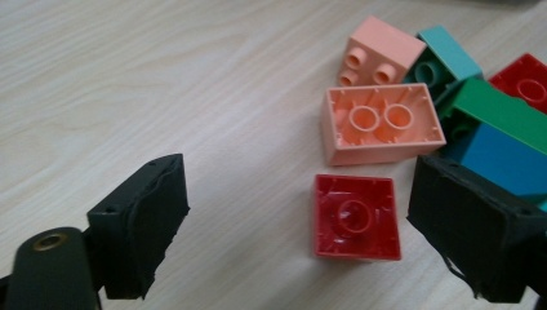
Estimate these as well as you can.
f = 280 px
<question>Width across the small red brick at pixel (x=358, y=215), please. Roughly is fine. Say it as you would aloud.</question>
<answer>Three centimetres</answer>
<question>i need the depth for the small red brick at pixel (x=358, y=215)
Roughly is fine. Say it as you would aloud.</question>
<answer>Twelve centimetres</answer>
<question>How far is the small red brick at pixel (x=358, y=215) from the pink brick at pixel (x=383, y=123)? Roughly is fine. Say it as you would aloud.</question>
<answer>Four centimetres</answer>
